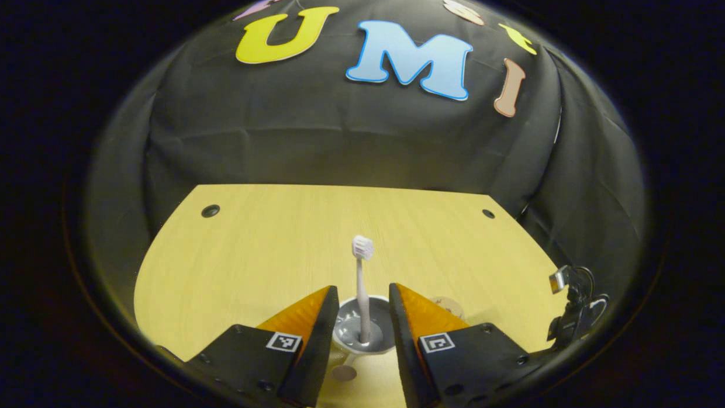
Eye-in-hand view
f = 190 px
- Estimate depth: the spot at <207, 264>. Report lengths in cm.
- 24.6 cm
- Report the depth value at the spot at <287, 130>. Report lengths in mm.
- 460 mm
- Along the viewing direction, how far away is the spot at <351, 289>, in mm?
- 279 mm
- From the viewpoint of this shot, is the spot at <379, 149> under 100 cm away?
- yes
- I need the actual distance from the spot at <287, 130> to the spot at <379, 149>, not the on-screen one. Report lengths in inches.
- 10.9 in
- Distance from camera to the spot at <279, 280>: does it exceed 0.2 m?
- yes
